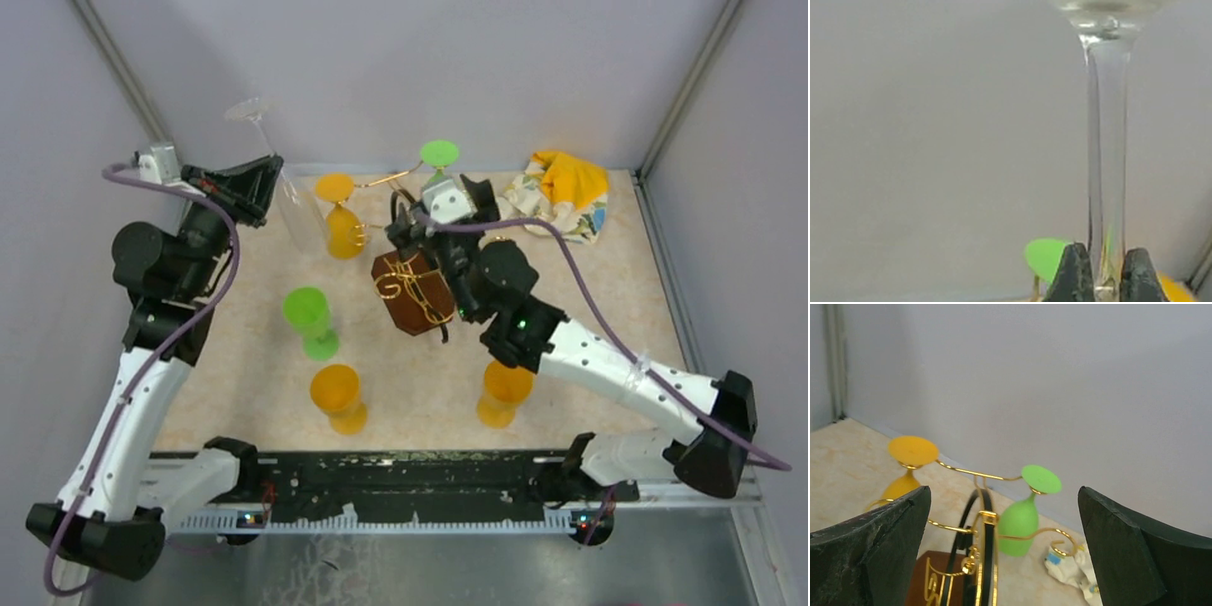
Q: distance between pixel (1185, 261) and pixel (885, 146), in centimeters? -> roughly 63.1 cm
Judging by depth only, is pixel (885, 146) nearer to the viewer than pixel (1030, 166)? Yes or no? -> yes
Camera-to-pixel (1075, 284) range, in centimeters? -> roughly 11.4 cm
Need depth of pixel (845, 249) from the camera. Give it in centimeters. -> roughly 72.5 cm
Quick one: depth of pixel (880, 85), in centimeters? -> roughly 63.0 cm
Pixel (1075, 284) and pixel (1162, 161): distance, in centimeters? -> roughly 79.1 cm
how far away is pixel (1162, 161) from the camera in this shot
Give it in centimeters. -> roughly 87.5 cm
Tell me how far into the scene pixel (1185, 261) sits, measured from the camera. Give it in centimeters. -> roughly 105.5 cm
